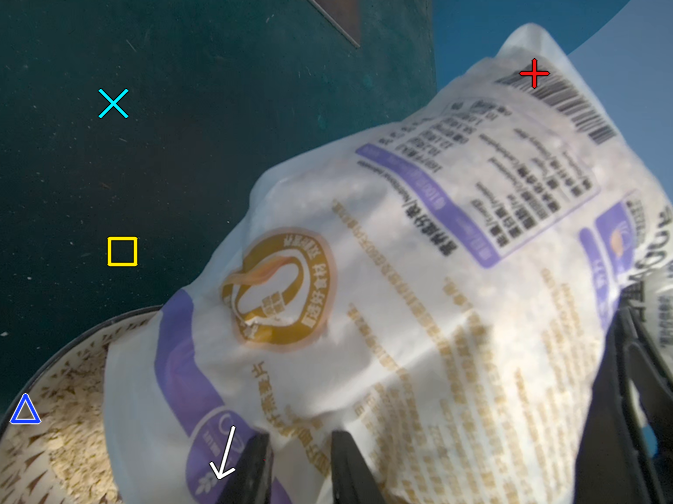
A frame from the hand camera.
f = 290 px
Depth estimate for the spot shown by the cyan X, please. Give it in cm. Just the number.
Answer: 15.3
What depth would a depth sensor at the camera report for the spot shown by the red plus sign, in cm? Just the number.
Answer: 9.8
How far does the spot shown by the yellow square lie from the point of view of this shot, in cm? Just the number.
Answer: 15.1
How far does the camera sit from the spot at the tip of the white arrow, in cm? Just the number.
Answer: 7.5
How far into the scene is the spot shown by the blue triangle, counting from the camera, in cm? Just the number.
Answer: 8.2
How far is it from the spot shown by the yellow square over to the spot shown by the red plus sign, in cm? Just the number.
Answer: 19.2
